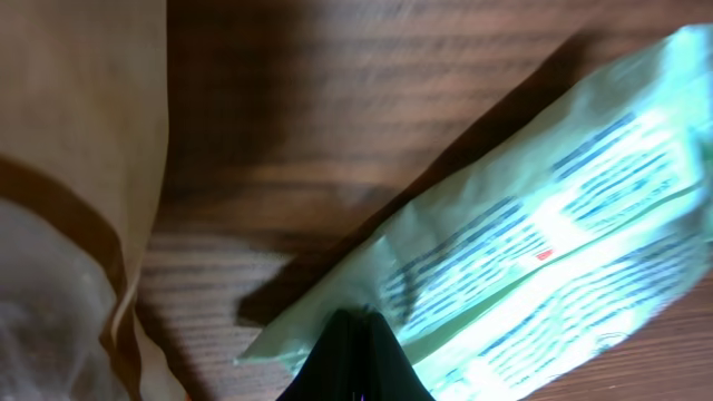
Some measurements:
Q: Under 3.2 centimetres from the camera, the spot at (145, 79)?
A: no
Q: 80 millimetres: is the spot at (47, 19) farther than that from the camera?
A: no
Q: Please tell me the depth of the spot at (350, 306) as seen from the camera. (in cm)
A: 9.1 centimetres
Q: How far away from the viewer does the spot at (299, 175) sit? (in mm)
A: 88 millimetres
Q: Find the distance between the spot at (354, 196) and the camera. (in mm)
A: 94 millimetres
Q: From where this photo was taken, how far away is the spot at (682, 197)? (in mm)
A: 79 millimetres
